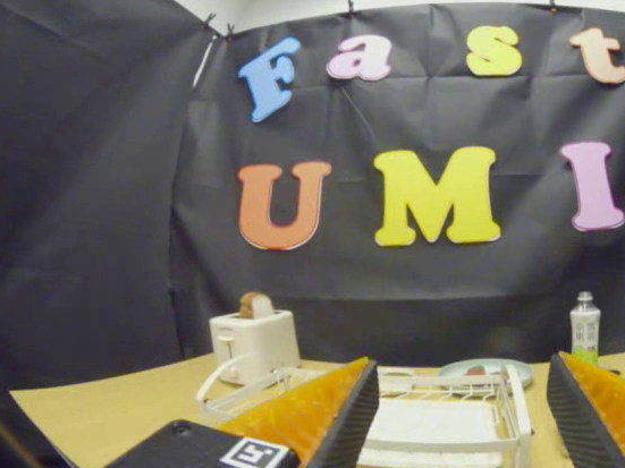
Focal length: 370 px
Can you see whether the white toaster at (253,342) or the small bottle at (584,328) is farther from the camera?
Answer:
The white toaster.
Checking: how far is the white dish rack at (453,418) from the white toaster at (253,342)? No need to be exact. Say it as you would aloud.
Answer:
Four hundred thirty millimetres.
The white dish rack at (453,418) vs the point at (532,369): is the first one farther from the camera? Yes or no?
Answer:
No.
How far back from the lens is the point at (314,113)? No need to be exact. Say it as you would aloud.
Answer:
One thousand one hundred sixty-seven millimetres.
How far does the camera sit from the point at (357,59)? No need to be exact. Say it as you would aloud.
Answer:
One thousand one hundred forty-five millimetres.
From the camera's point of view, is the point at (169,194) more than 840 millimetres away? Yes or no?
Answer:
Yes.
